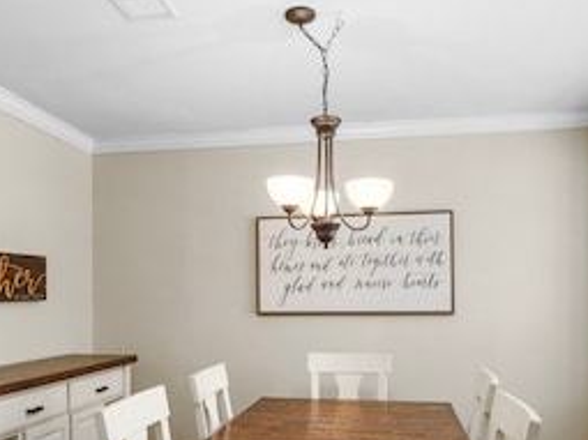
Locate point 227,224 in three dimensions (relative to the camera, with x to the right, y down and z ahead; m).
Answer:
(-0.43, 0.05, 4.04)

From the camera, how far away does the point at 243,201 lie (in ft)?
13.3

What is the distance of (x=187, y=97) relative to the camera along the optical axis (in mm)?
3420

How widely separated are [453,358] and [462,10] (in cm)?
206

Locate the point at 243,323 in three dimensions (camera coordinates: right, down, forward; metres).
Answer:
(-0.33, 0.68, 3.94)

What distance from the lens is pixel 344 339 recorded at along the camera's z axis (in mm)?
3811

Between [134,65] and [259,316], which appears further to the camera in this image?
[259,316]

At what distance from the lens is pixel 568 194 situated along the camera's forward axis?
3.68 metres

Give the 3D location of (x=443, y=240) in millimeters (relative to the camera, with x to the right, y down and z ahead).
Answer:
(895, 144, 3758)

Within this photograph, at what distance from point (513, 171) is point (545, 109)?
378 mm

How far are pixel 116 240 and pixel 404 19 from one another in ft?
8.18

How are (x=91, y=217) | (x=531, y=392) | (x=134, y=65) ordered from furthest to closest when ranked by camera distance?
(x=91, y=217) → (x=531, y=392) → (x=134, y=65)

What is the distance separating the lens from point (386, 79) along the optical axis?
317 cm

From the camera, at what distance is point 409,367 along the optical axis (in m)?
3.73

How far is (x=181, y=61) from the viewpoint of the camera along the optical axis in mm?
2913

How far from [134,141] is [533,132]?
250 centimetres

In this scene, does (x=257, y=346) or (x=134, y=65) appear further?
(x=257, y=346)

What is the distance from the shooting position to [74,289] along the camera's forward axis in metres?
3.97

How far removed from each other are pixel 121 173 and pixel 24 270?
1.09m

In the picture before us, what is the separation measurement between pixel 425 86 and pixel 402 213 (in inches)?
33.1

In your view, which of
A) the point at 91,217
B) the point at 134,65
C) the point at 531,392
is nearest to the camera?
the point at 134,65

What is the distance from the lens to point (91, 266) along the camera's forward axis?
4185 mm
